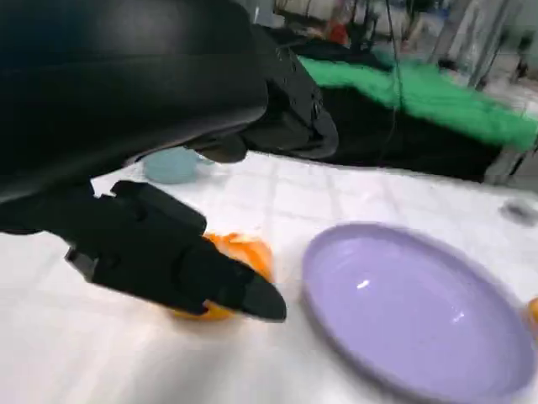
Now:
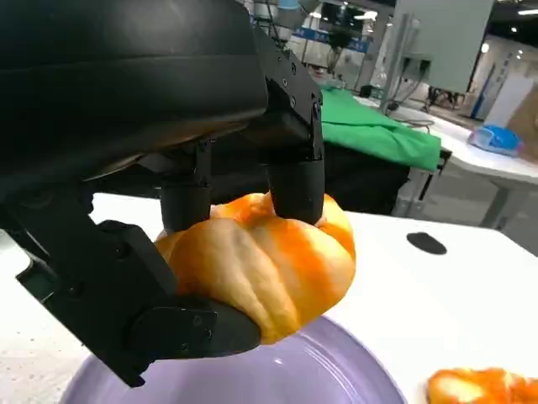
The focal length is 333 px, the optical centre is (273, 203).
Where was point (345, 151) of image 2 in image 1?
[437, 129]
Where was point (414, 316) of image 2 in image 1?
[507, 268]
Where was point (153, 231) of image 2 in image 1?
[292, 184]
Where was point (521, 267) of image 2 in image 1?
out of view
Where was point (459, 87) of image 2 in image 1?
out of view
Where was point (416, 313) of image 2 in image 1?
[508, 267]
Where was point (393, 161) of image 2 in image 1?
[484, 141]
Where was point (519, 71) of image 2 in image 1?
out of view
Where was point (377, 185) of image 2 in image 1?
[464, 163]
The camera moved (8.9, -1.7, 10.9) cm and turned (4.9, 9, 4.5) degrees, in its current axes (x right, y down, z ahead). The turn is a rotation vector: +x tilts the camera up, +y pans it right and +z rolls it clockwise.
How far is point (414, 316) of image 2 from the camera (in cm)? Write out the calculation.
Same point in image 1: (507, 268)
Lens distortion: small
With the camera's turn undone = (507, 268) rotated by (-4.9, -9, -4.5) degrees = (444, 275)
Parallax in y = 275 - 316 = -41 px
Pixels from centre = 275 - 203 = 72 px
Depth = (focal length · move down - pixels from centre · move ahead) / parallax = (333 · (-1.7) - 72 · 10.9) / (-41) = (-566.1 - 784.8) / (-41) = -1350.9 / (-41) = 32.9 cm
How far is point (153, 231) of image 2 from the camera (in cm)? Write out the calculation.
Same point in image 1: (292, 184)
Lens distortion: small
With the camera's turn undone = (292, 184) rotated by (-4.9, -9, -4.5) degrees = (239, 213)
Parallax in x = 239 - 153 = 86 px
Pixels from centre = 239 - 273 = -34 px
Depth = (focal length · move right - pixels from centre · move ahead) / parallax = (333 · 8.9 - (-34) · 10.9) / 86 = (2963.7 - (-370.6)) / 86 = 3334.3 / 86 = 38.8 cm
